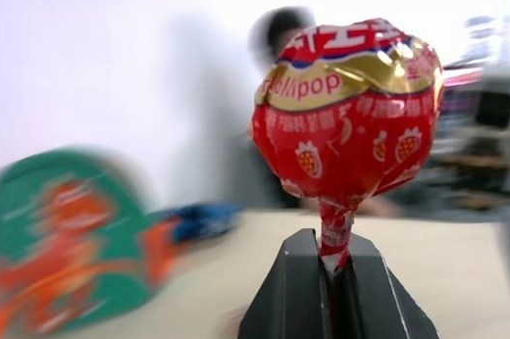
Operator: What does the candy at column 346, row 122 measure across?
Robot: 35 millimetres.
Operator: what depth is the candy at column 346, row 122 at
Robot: 67 millimetres.
